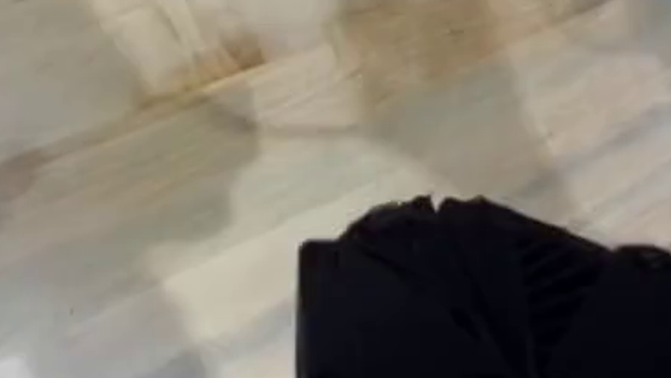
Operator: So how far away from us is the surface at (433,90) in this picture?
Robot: 16.5 in
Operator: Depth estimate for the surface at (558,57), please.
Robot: 18.6 in
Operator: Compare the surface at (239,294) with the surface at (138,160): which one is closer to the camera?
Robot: the surface at (138,160)
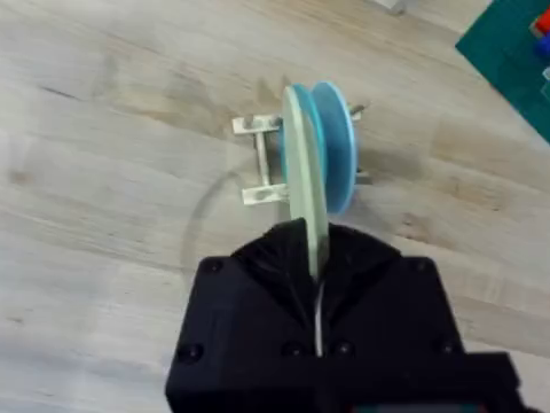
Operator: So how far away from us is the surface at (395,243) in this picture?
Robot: 17.3 in
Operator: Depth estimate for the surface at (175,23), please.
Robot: 15.9 in
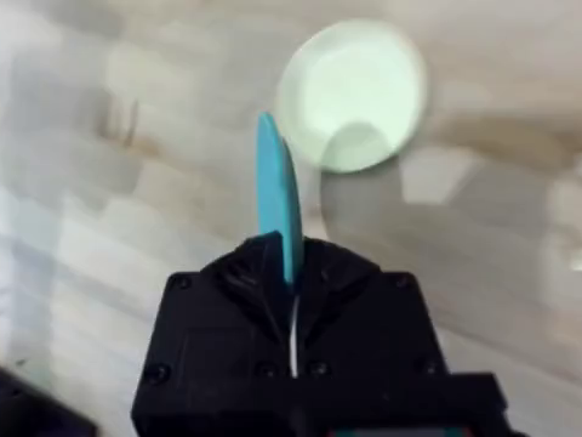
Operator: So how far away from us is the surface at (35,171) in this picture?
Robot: 18.3 in
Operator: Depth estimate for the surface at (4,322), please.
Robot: 19.7 in
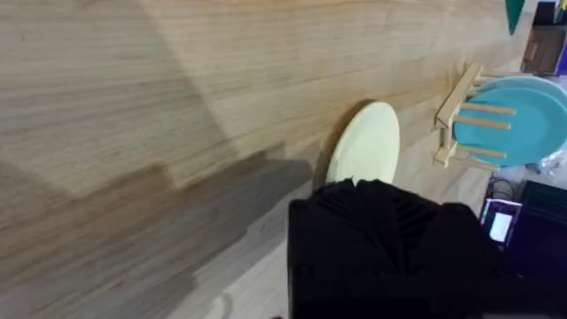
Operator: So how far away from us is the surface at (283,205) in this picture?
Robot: 7.9 in
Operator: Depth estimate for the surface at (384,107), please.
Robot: 9.9 in
